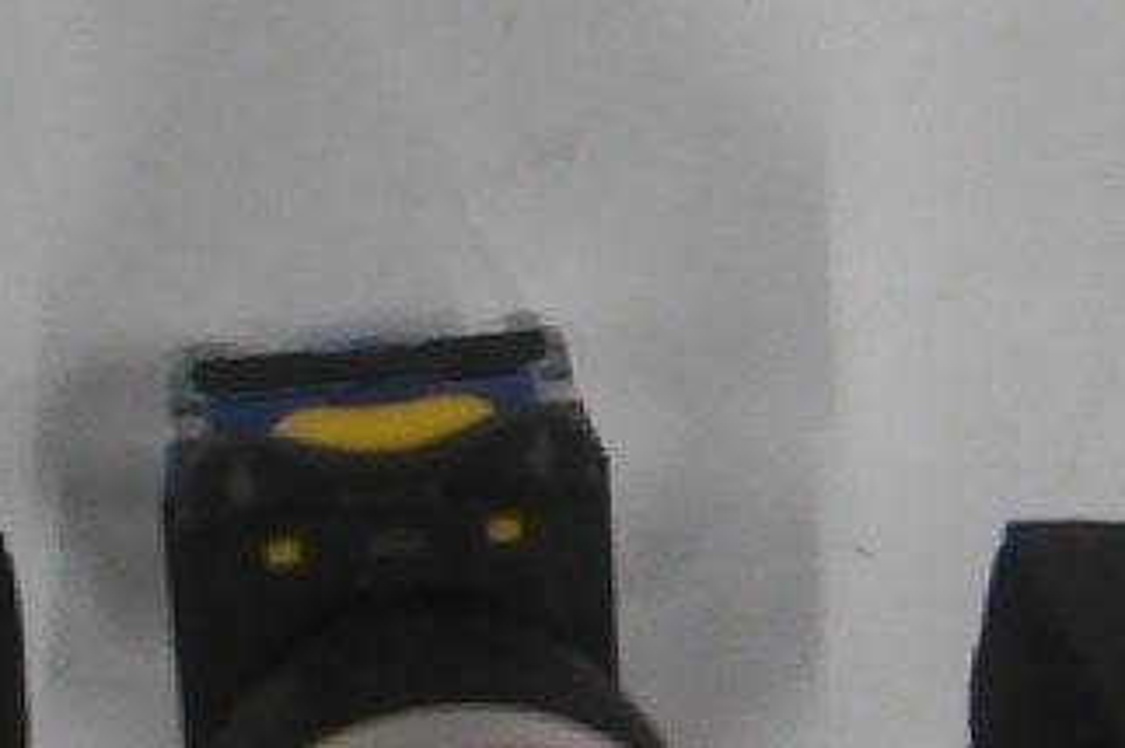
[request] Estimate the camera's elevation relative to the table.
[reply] The camera is at 5.5 inches.
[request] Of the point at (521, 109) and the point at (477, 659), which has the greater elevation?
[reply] The point at (477, 659) is higher.
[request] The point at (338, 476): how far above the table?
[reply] Its height is 1.2 inches.
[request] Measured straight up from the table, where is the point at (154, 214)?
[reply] It's 0.0 inches up.
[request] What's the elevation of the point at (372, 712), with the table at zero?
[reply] Its height is 1.8 inches.
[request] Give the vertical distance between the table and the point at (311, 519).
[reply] It's 1.3 inches up.
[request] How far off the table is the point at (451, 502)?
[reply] Its height is 1.3 inches.
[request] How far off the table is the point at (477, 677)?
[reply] Its height is 1.7 inches.
